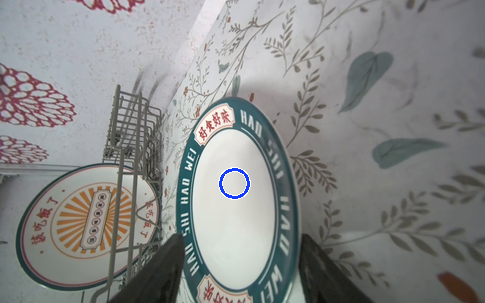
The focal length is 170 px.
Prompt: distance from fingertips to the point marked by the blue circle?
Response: ~0.066 metres

